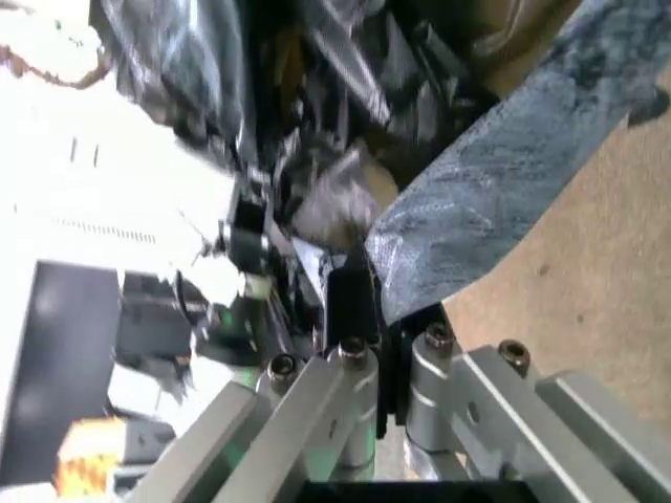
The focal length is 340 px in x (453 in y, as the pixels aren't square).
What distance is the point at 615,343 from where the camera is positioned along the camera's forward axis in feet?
1.514

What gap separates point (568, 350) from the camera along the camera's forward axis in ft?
1.680

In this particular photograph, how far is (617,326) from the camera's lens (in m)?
0.463

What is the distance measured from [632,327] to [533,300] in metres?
0.141

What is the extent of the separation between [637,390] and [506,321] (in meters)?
0.199

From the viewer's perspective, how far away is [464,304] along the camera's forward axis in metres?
0.699

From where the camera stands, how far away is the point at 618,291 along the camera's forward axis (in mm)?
470

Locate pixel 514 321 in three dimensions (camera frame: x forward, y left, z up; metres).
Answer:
(0.599, -0.326, -0.091)

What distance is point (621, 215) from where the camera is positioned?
48.2 centimetres

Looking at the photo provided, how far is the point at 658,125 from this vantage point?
460 millimetres

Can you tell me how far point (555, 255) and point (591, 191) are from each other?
0.294 feet

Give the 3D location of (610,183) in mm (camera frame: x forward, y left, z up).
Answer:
(501, -419, 77)

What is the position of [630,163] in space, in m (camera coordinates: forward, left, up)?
(0.482, -0.432, 0.096)

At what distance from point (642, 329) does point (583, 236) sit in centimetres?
12.7

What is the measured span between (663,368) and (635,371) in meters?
0.028

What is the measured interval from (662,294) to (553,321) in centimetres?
13.7

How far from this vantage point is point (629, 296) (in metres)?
0.457

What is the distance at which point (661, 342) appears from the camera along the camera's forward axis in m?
0.422
